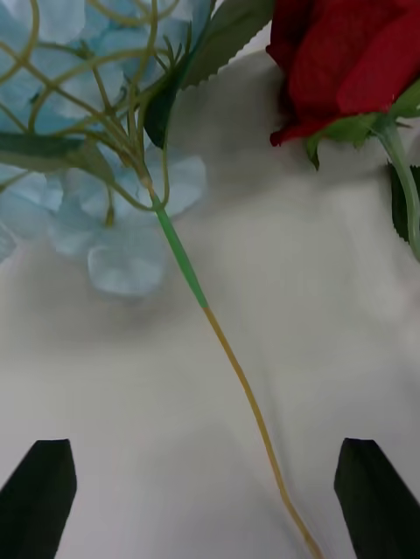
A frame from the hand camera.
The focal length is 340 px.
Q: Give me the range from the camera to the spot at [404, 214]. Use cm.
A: 17.9cm.
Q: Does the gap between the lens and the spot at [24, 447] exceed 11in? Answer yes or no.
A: No.
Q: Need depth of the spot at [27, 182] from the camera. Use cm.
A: 16.8cm.
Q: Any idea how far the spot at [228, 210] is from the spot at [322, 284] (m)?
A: 0.062m.
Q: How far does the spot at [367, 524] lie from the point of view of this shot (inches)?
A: 3.6in.
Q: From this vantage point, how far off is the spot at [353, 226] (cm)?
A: 17.9cm.
